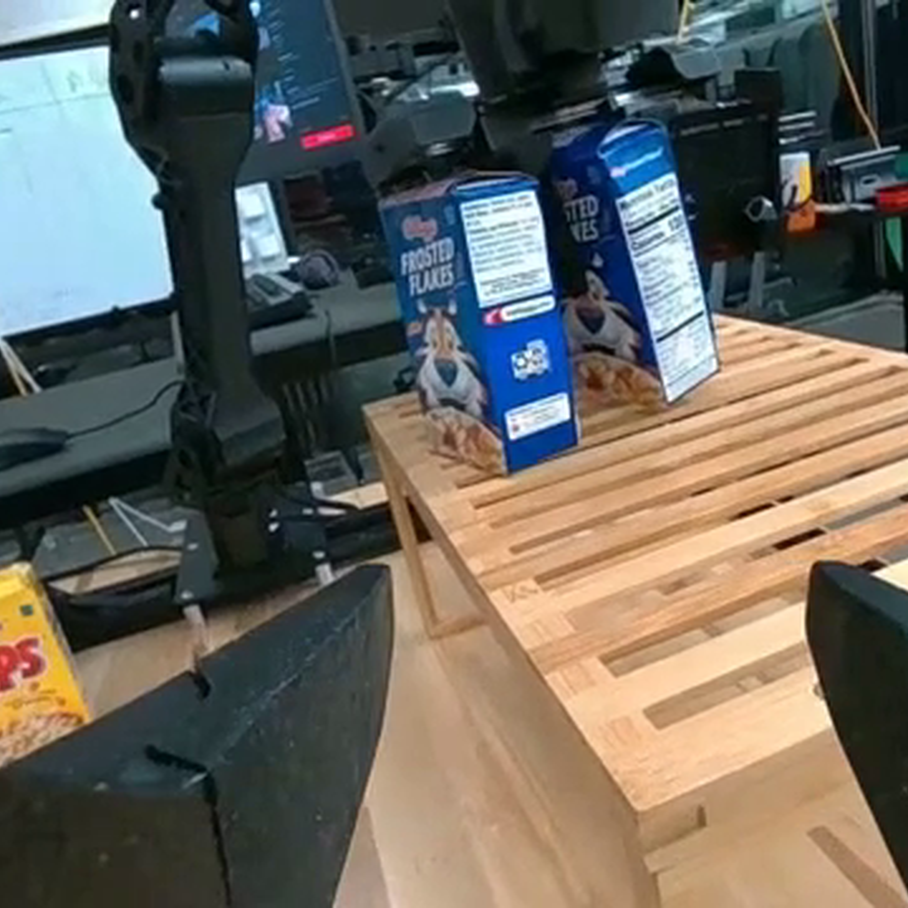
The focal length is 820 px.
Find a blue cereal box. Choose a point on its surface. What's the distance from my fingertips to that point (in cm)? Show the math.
Where the fingertips would meet: at (616, 592), depth ≈ 10.9 cm
Blue cereal box: at (462, 225), depth ≈ 33.3 cm
Forward = object depth - fingertip depth = 33.3 - 10.9 = 22.4 cm
Right of the fingertips ≈ -4.1 cm
Down from the fingertips ≈ -11.1 cm
Distance = √(forward² + right² + down²) = √(22.4² + (-4.1)² + (-11.1)²) = 25.3 cm
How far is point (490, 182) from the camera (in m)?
0.340
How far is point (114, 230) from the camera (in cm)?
299.3
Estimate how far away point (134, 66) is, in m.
0.492
